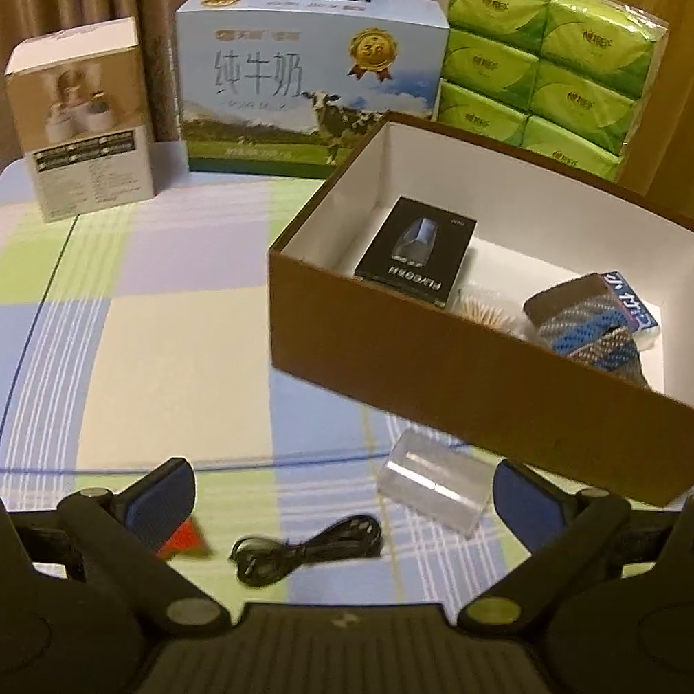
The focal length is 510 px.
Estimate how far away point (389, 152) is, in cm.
48.7
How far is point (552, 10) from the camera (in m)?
0.456
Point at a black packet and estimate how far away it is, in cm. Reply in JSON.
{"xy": [417, 252], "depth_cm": 43.1}
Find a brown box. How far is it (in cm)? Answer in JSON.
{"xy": [550, 221], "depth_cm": 47.3}
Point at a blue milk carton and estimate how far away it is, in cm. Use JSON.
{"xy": [287, 75], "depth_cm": 47.3}
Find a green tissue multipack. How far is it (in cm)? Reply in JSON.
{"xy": [478, 63], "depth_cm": 56.9}
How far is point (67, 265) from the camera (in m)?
0.451
